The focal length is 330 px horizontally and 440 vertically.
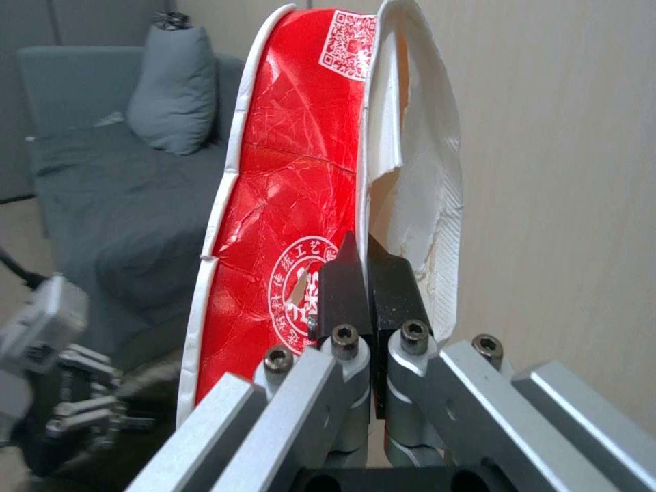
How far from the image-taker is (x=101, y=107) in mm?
1563

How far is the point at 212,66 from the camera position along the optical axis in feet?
4.232

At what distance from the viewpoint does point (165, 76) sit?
131.0 centimetres

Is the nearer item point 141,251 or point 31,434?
point 31,434

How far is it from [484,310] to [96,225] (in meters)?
0.978

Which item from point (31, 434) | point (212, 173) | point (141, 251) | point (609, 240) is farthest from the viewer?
point (212, 173)

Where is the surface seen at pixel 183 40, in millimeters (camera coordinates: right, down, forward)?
(-563, -593, 1257)

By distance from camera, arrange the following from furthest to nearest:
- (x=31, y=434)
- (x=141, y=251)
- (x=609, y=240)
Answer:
(x=141, y=251) → (x=609, y=240) → (x=31, y=434)

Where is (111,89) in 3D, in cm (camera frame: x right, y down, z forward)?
(-105.1, -57.0, 157.1)

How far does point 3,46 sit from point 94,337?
138.5 cm

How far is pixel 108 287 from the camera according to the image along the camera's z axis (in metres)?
0.742

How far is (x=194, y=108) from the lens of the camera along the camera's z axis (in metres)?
1.271

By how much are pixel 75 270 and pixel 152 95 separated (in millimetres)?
860

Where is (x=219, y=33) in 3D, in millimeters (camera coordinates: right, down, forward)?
(-464, -668, 1370)

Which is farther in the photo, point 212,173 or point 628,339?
point 212,173

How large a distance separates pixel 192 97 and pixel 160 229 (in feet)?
1.940

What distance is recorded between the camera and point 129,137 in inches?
56.35

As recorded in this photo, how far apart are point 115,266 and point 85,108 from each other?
1.138m

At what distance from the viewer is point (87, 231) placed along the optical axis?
81.2cm

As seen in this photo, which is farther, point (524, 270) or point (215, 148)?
point (215, 148)

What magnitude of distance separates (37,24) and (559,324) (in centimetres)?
216.0

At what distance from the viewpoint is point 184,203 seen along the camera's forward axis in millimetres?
968

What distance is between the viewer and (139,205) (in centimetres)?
94.1
